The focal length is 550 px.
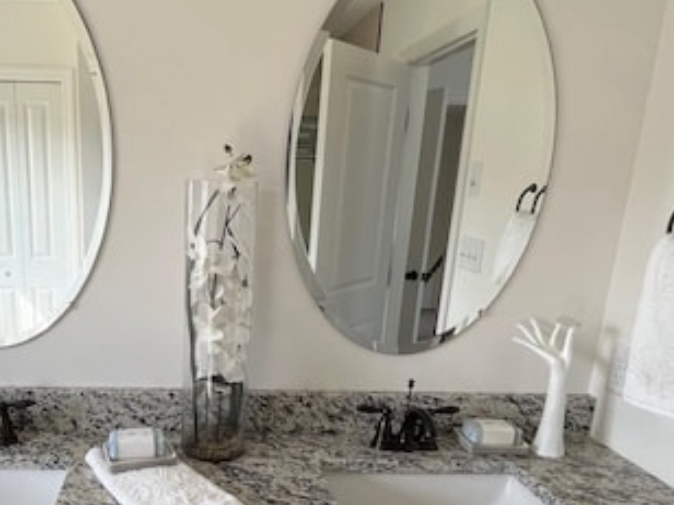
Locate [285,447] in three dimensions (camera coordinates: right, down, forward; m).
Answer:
(-0.14, 0.49, 1.34)

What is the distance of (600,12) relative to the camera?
5.05ft

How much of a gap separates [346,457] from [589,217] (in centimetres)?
85

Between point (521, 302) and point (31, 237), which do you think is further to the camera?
point (521, 302)

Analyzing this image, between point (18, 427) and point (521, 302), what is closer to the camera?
point (18, 427)

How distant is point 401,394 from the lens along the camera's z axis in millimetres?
1501

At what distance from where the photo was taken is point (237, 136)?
134 centimetres

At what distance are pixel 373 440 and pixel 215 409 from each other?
43 centimetres

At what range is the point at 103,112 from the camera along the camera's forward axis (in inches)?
48.9

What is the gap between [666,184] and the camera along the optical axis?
150 centimetres

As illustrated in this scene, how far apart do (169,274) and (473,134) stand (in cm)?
81

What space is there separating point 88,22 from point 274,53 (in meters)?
0.42

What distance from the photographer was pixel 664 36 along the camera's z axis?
61.5 inches

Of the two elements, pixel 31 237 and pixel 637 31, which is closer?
pixel 31 237

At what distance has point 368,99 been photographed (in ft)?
4.69

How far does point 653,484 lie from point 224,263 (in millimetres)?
1074

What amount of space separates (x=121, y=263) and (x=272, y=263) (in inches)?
14.7

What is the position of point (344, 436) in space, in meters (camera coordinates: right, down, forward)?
(0.01, 0.49, 1.45)

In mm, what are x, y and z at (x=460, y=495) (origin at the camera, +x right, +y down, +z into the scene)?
(279, 593, 1379)

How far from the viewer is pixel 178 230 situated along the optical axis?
1.32 meters

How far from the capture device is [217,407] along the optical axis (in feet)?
4.02
